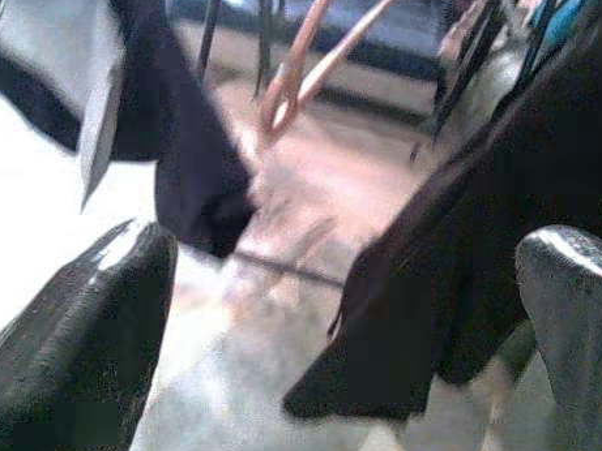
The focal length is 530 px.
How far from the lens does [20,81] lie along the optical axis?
45.5 centimetres

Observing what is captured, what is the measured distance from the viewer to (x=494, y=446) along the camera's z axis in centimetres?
91.7

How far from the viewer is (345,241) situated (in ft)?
4.022

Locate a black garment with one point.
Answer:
(513, 202)

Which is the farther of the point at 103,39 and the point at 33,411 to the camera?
the point at 103,39

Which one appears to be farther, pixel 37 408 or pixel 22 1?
pixel 22 1

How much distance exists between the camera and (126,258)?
8.0 cm

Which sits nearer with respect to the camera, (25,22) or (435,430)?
(25,22)

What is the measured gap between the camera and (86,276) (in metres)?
0.074

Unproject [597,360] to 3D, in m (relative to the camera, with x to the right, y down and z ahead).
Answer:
(0.043, 0.019, 0.076)

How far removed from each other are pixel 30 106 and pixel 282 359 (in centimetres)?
64.1

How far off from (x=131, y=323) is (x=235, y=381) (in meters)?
0.879

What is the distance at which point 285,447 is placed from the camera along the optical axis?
2.807 feet

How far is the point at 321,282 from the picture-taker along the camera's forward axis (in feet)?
3.629

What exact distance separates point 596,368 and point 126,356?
68mm

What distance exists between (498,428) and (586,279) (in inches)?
35.08

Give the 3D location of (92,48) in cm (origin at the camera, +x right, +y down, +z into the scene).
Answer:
(-16.1, -13.6, 40.2)

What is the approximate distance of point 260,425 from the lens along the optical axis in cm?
87.2
